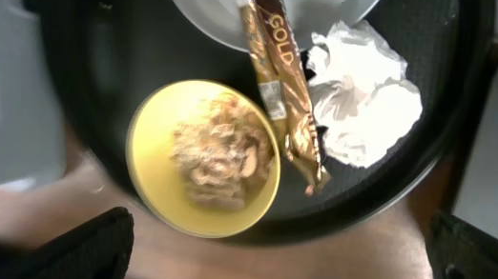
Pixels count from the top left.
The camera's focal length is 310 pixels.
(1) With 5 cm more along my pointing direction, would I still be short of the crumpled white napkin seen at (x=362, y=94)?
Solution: Yes.
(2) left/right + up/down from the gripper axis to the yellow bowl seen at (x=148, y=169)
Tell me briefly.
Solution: The gripper should go 10.9 cm left and 8.0 cm down.
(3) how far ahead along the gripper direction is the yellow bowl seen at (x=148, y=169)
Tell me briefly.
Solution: Around 14.1 cm forward.
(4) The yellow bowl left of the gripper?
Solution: Yes.
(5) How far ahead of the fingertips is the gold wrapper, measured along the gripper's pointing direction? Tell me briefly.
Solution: About 13.7 cm along the axis.
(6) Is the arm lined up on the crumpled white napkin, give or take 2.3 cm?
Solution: No.
